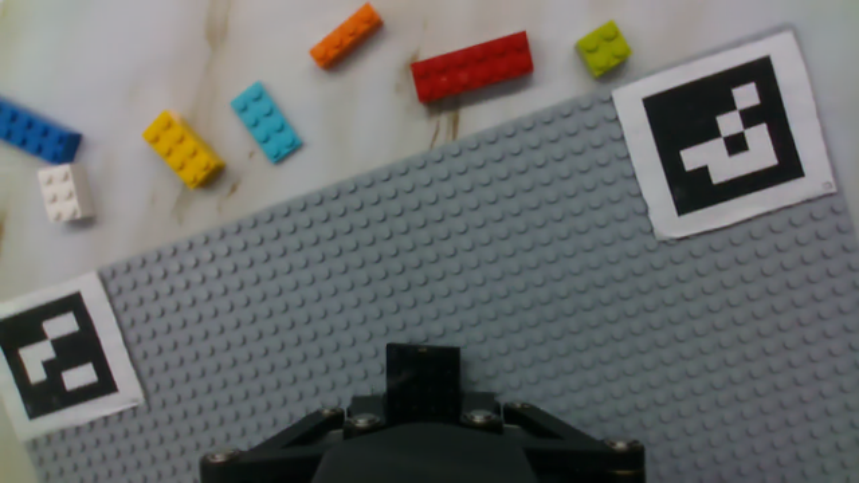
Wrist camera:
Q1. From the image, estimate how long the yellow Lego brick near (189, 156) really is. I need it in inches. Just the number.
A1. 1.3

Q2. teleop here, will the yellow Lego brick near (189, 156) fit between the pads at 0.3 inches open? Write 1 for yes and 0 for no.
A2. 0

